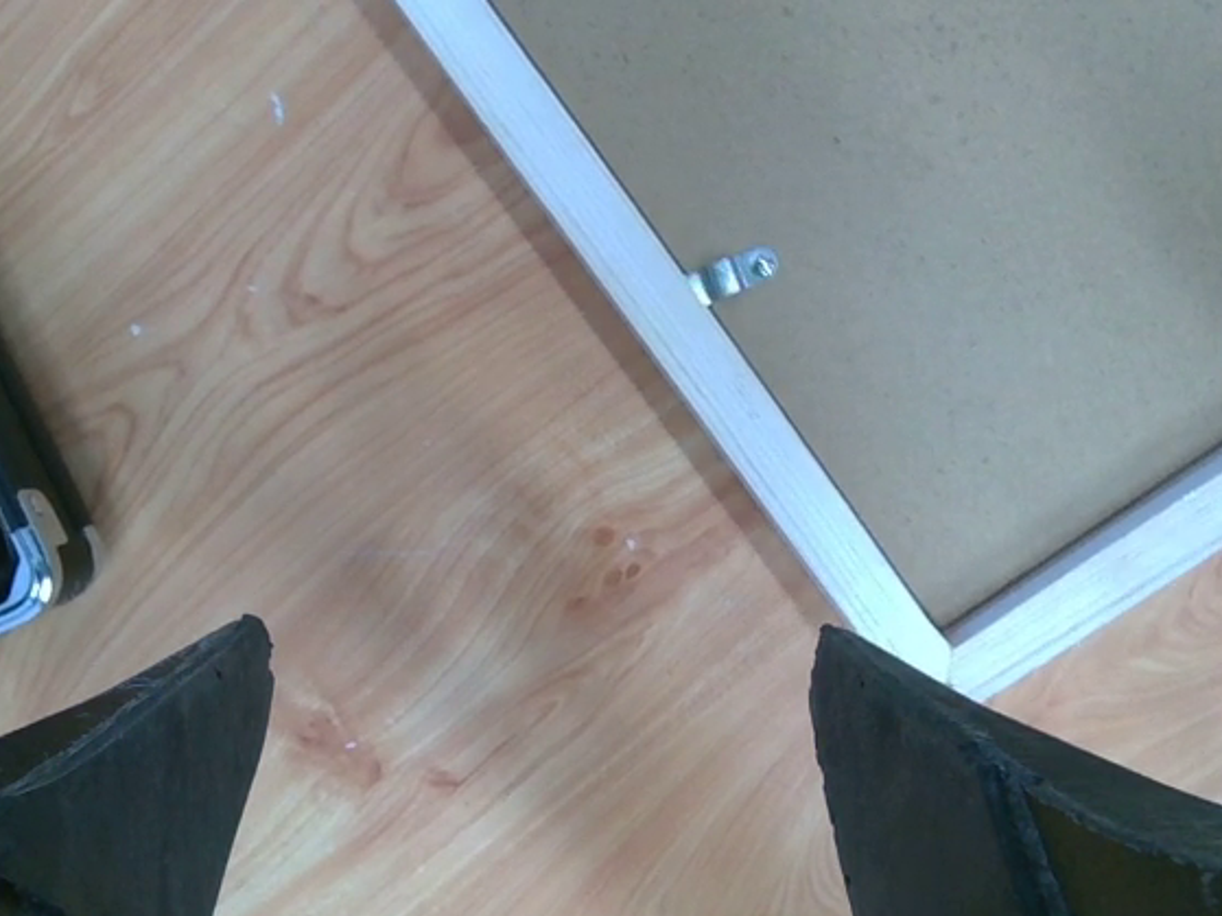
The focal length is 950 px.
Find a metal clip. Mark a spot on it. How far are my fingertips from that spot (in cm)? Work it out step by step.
Where the fingertips would meet: at (537, 644), depth ≈ 14.9 cm
Metal clip: at (731, 274), depth ≈ 22.1 cm
Ahead = object depth - fingertip depth = 22.1 - 14.9 = 7.2 cm
Right of the fingertips ≈ 4.5 cm
Down from the fingertips ≈ -7.8 cm
Distance = √(ahead² + right² + down²) = √(7.2² + 4.5² + (-7.8)²) = 11.5 cm
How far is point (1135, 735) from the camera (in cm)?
23.9
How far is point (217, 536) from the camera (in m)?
0.24
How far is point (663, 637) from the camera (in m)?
0.24
